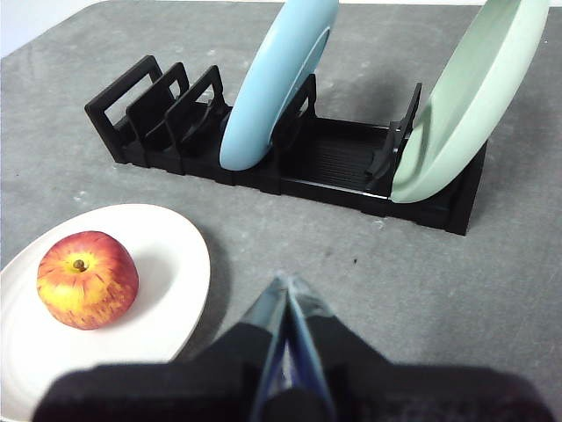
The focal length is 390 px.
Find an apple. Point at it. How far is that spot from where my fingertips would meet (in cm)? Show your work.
Where the fingertips would meet: at (287, 286), depth ≈ 13.4 cm
Apple: at (86, 274), depth ≈ 28.9 cm
Forward = object depth - fingertip depth = 28.9 - 13.4 = 15.5 cm
Right of the fingertips ≈ -14.6 cm
Down from the fingertips ≈ 2.1 cm
Total distance = √(forward² + right² + down²) = √(15.5² + (-14.6)² + 2.1²) = 21.4 cm
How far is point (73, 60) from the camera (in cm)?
69.8
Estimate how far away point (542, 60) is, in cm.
50.0
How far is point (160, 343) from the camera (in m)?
0.309
